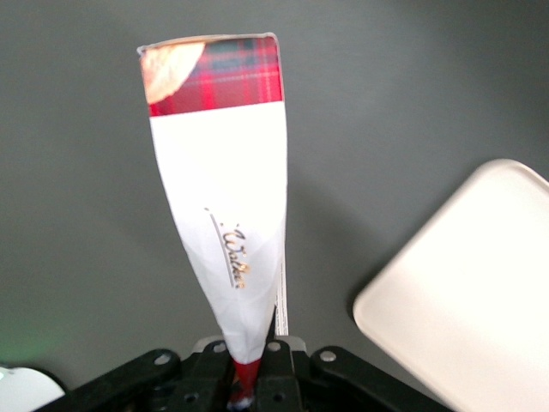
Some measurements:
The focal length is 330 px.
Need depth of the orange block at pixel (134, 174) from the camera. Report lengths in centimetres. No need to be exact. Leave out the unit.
No orange block visible

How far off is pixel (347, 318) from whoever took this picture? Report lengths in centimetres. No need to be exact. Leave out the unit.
43

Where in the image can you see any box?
(225, 197)

